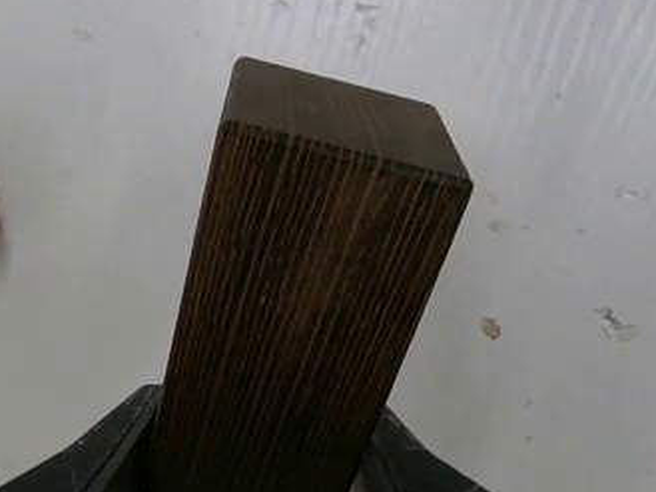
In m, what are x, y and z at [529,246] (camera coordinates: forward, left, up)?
(0.183, -0.046, 0.000)

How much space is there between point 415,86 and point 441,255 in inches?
3.69

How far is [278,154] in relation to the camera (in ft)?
0.29

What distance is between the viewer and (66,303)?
20.4 centimetres

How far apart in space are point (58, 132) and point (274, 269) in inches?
4.81

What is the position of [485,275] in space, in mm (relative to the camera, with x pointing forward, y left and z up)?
(186, -37, -7)

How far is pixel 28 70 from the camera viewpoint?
0.19 meters

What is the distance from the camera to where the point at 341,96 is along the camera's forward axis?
0.353 feet

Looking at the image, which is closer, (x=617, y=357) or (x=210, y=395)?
(x=210, y=395)

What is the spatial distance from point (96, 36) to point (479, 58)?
0.09m

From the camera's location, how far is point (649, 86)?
0.17 m

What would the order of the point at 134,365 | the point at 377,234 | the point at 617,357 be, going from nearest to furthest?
the point at 377,234 < the point at 617,357 < the point at 134,365

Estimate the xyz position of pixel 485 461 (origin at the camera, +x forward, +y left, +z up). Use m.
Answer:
(0.194, -0.039, -0.054)

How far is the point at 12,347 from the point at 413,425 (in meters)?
0.11

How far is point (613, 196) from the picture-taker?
178 millimetres

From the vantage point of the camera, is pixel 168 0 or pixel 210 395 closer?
pixel 210 395

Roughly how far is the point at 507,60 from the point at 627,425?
0.295ft

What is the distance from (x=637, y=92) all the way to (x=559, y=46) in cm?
1.9

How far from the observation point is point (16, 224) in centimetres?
20.2

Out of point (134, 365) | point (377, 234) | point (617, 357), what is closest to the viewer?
point (377, 234)

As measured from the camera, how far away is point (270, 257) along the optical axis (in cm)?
9.4

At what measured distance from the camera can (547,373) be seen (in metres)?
0.19
